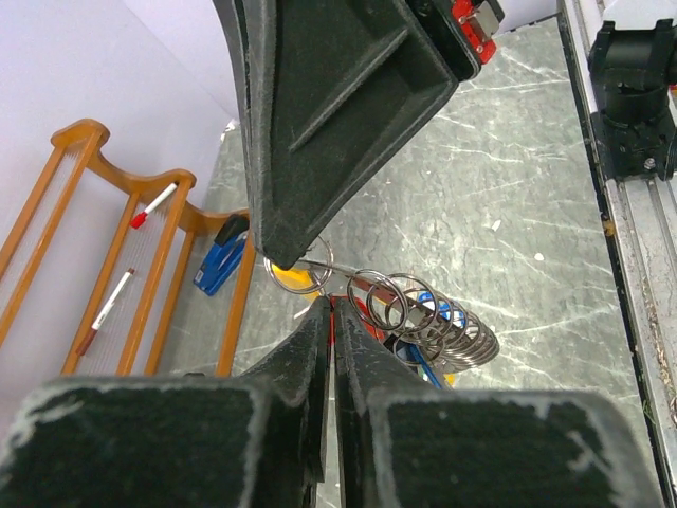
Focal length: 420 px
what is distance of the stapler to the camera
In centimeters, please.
74
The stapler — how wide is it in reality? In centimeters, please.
6
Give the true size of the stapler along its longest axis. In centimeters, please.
15
